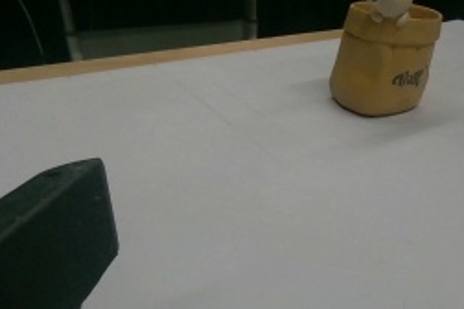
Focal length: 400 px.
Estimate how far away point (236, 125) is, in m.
0.31
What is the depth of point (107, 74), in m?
0.37
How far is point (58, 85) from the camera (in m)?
0.34
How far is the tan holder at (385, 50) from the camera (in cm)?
30.3
